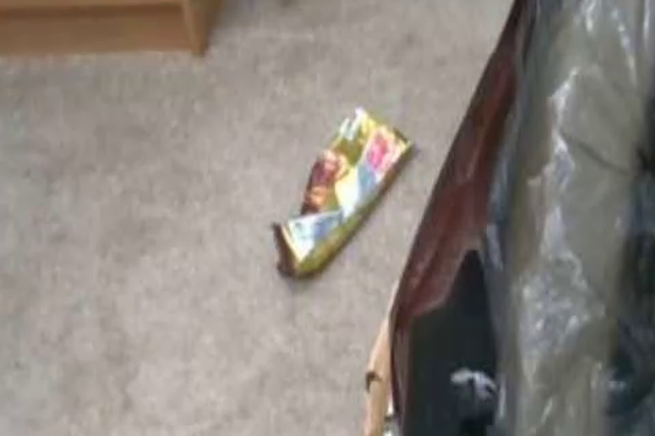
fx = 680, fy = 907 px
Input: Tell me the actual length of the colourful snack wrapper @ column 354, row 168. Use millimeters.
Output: 183
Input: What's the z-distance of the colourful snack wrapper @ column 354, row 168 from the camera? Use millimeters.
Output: 706
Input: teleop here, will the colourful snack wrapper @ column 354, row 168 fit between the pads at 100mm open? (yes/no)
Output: yes
